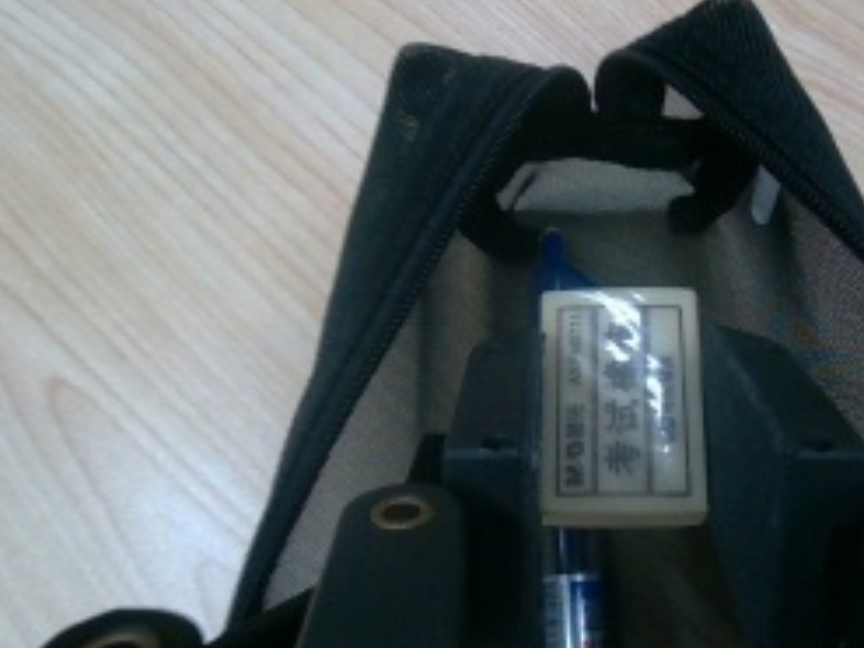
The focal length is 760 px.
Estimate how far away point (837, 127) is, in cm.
18.4
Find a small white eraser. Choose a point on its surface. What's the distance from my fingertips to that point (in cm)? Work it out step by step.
Where the fingertips would meet: pixel (608, 404), depth: about 11.2 cm
Small white eraser: pixel (624, 474), depth: about 9.5 cm
Ahead = object depth - fingertip depth = 9.5 - 11.2 = -1.7 cm
Right of the fingertips: about 0.1 cm
Down from the fingertips: about 0.8 cm
Straight-line distance = sqrt(ahead^2 + right^2 + down^2) = sqrt((-1.7)^2 + 0.1^2 + 0.8^2) = 1.9 cm
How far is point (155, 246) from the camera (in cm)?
18.6
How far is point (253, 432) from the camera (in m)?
0.169
